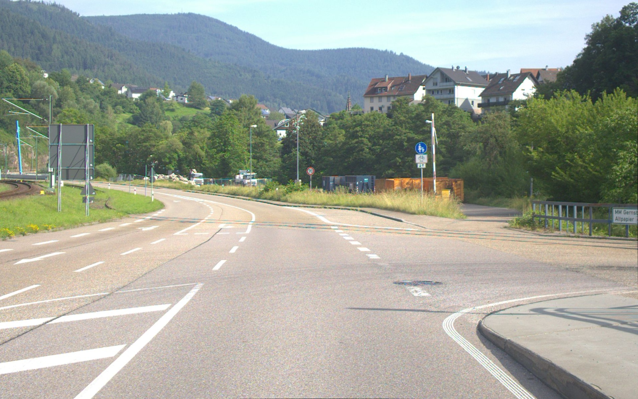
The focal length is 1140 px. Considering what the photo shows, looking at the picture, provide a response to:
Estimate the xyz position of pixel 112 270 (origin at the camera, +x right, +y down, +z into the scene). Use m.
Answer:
(-3.74, 1.37, 20.80)

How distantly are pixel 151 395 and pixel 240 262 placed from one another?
47.1 feet

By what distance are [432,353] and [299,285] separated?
736 cm

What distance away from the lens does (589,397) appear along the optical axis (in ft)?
25.0

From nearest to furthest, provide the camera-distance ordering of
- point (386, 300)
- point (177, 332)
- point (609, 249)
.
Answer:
point (177, 332)
point (386, 300)
point (609, 249)

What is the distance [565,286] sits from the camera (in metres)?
17.6

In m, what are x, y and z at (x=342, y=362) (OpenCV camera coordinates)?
(0.22, 1.43, 9.78)

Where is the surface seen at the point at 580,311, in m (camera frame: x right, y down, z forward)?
(3.12, 1.36, 13.46)

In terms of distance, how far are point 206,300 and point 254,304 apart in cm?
89

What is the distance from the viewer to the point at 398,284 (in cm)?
1760

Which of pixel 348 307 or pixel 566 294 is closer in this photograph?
pixel 348 307

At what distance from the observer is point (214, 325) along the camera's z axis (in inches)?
488

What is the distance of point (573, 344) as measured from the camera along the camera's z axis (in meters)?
9.96

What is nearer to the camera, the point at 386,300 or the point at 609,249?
the point at 386,300

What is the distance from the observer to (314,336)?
11.4 meters

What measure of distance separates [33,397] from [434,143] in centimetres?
5030

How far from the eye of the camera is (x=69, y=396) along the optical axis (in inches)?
324

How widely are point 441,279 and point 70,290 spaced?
589cm

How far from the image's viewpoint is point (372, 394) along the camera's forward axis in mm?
8354

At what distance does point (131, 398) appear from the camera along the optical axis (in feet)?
26.9

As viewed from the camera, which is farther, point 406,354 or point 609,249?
point 609,249

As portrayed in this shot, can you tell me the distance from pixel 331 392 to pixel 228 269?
12.7 meters

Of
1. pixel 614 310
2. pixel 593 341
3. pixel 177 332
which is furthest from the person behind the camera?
pixel 614 310
